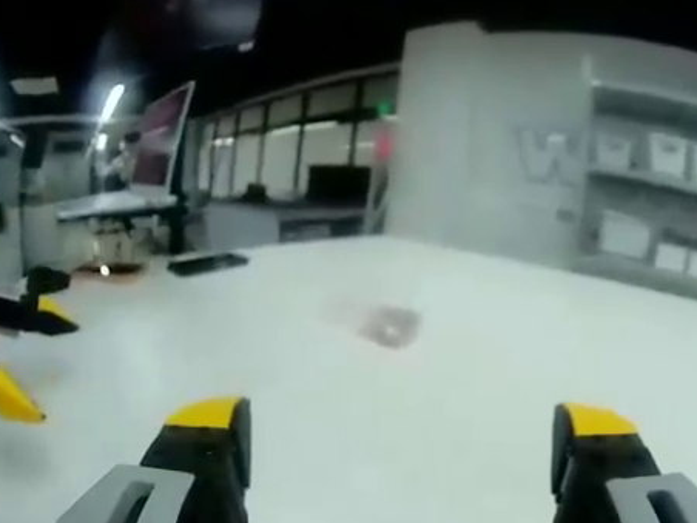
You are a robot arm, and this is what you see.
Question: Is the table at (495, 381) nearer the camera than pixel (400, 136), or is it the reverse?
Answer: It's the table at (495, 381).

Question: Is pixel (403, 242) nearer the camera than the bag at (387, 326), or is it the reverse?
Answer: It's the bag at (387, 326).

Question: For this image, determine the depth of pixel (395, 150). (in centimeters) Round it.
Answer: The depth is 278 centimeters.

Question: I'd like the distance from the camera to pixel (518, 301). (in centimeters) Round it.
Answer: Looks like 55 centimeters.

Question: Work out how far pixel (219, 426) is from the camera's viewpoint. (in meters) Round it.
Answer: That's 0.08 meters.

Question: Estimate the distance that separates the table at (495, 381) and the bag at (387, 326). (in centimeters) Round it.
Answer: Close to 14 centimeters.

